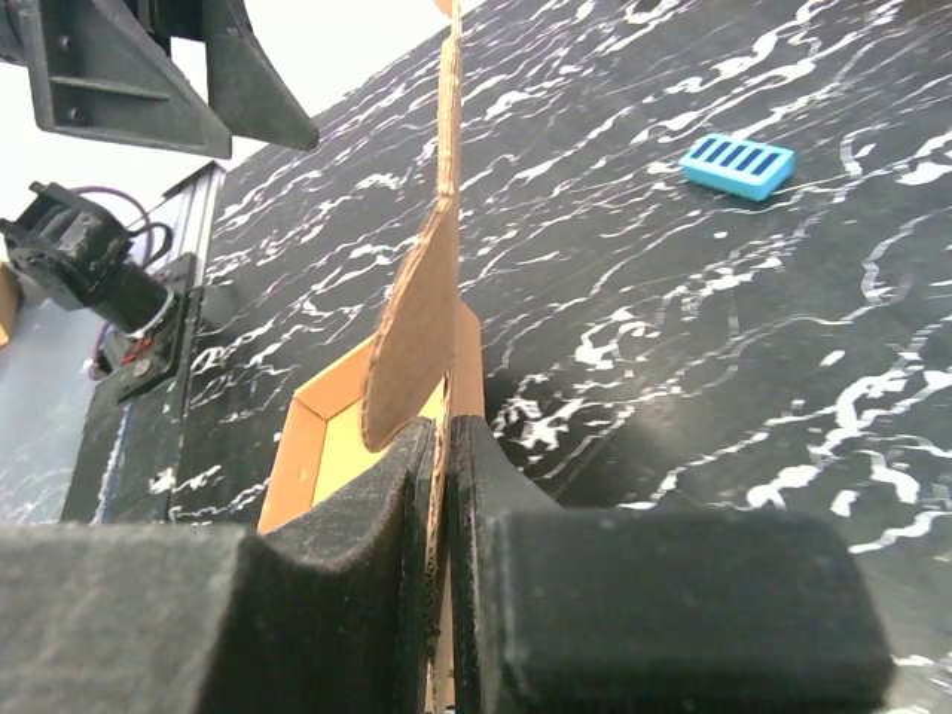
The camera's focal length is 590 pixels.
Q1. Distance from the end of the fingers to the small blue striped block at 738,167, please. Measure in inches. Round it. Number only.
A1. 11

